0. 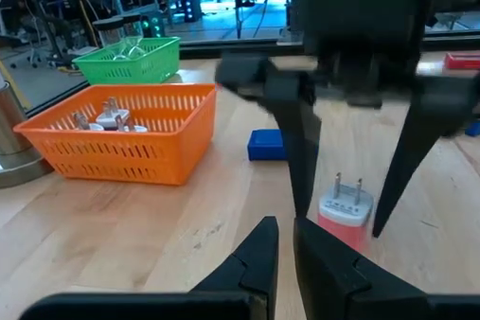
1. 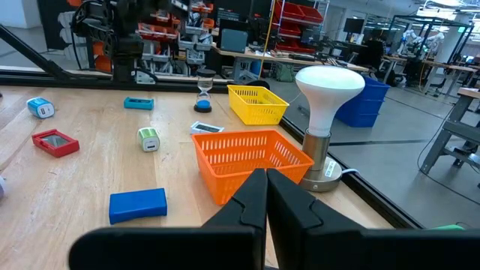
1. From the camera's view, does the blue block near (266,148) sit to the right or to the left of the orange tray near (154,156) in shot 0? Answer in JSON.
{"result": "right"}
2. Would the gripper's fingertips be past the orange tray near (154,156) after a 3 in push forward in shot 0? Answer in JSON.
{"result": false}
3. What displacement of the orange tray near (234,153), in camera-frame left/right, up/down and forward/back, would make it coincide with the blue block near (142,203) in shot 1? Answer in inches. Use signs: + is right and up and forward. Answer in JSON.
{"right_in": -4.0, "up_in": -1.9, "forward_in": -4.7}
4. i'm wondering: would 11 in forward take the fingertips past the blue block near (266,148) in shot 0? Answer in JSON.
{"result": true}
